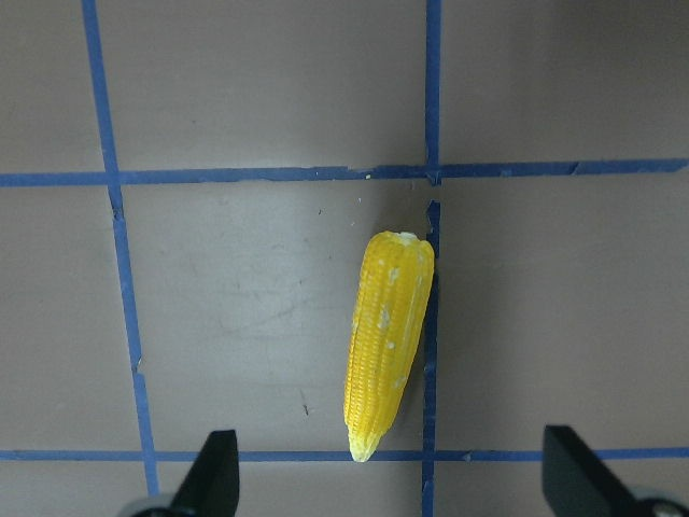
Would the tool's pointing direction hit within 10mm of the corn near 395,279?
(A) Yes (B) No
B
